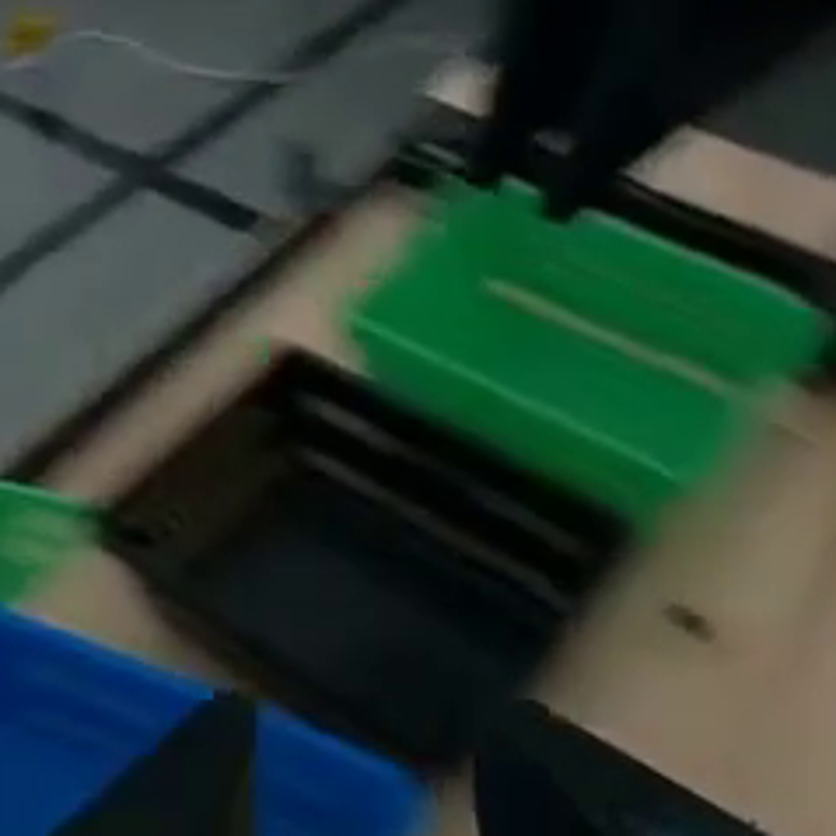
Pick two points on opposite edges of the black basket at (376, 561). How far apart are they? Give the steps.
Real span ~ 15.0 cm
Edge pixels: (165, 459), (540, 657)
Span in pixels = sqrt((540 - 165)**2 + (657 - 459)**2) = 424 px
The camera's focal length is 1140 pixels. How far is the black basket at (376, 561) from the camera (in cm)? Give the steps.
Distance = focal length * real span / span in pixels = 1140 * 15.0 / 424 = 40.3 cm
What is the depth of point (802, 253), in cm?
77.1
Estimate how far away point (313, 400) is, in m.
0.435
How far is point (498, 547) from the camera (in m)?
0.416
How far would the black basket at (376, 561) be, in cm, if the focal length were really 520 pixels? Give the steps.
Distance = focal length * real span / span in pixels = 520 * 15.0 / 424 = 18.4 cm
